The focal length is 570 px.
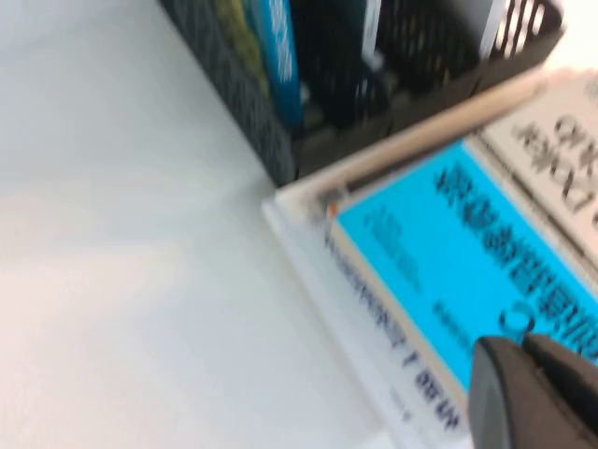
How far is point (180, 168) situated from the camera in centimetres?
49.9

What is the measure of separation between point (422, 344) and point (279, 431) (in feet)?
0.43

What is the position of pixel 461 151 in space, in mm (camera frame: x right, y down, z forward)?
(118, -61, 406)

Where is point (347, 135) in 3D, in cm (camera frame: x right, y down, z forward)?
(3.7, -7.4, 40.9)

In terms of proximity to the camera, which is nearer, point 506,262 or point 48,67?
point 506,262

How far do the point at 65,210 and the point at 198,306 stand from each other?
141 mm

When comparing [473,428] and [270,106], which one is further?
[270,106]

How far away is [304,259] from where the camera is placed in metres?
0.41

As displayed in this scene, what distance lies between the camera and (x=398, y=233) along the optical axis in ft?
1.22

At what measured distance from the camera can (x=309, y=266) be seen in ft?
1.35

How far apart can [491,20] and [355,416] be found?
0.32 meters

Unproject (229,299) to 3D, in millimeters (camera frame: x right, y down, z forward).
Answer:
(-52, 50, 448)

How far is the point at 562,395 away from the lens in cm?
8.9

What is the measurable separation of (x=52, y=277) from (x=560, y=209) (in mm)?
382

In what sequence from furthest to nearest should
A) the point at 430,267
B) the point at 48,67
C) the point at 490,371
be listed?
the point at 48,67
the point at 430,267
the point at 490,371

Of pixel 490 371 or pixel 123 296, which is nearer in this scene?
pixel 490 371

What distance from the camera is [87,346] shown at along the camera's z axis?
16.99 inches

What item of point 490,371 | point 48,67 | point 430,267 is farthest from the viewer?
point 48,67

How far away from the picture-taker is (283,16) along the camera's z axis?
374 millimetres

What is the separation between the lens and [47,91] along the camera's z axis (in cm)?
52.4

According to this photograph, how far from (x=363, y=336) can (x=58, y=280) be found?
0.24 metres

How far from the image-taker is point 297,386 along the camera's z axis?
417 mm

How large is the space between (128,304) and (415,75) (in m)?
0.32
